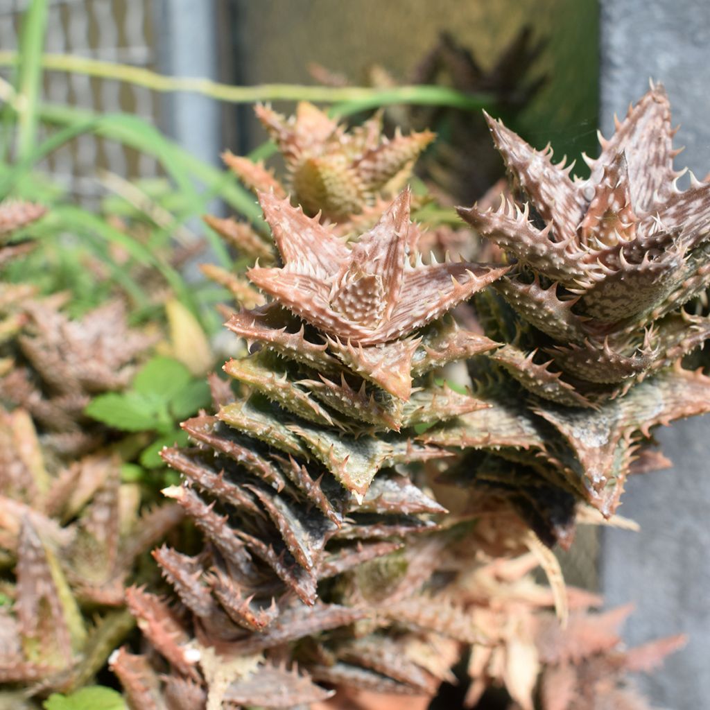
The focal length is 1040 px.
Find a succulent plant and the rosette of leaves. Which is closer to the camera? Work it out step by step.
Succulent plant: pixel (457, 127), depth ≈ 44.2 cm
Rosette of leaves: pixel (332, 163), depth ≈ 29.8 cm
Comparison: 29.8 < 44.2
Answer: rosette of leaves
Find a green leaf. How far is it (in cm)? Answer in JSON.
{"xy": [125, 411], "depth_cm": 33.7}
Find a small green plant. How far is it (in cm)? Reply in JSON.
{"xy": [154, 406], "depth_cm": 34.4}
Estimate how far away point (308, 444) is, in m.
0.258
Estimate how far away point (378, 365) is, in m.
0.239
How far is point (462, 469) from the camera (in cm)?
30.2
